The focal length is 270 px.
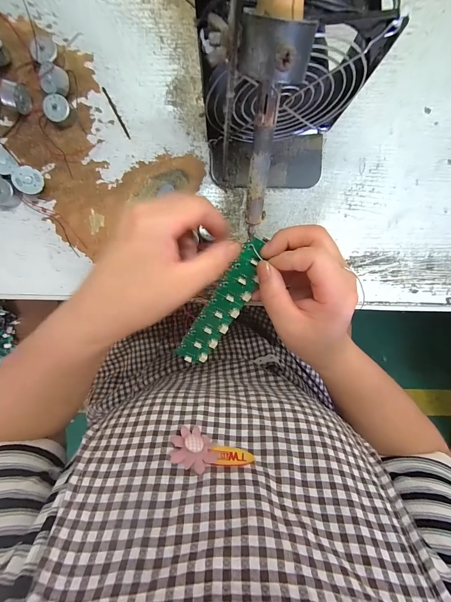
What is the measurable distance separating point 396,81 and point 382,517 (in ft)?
1.234

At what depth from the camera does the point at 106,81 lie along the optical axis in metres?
0.260

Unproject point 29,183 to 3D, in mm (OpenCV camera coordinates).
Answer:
(-184, -110, 253)

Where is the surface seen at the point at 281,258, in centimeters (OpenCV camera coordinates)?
(4.3, -3.2, 20.8)

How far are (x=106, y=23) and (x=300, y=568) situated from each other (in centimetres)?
45.3

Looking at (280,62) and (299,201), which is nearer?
(280,62)

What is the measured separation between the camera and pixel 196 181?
27.1cm

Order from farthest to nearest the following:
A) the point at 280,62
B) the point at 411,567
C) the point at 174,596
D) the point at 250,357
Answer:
the point at 250,357
the point at 411,567
the point at 174,596
the point at 280,62

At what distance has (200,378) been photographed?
312 mm

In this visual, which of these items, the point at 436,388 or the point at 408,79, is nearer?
the point at 408,79

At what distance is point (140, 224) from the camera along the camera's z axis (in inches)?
6.19

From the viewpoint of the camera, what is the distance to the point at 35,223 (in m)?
0.270

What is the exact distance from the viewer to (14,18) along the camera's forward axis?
25.5 centimetres

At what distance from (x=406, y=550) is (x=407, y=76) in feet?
1.290

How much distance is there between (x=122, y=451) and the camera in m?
0.205

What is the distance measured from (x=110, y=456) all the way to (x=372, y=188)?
1.112ft

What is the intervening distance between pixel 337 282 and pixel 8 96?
0.327 m

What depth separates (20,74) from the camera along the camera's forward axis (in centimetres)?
25.6

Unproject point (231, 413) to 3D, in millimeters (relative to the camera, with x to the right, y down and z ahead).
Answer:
(6, 101, 242)

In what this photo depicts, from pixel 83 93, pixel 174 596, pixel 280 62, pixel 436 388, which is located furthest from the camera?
pixel 436 388

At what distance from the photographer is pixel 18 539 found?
0.567 ft

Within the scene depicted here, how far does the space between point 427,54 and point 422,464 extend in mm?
398

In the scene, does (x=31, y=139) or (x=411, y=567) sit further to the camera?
(x=31, y=139)
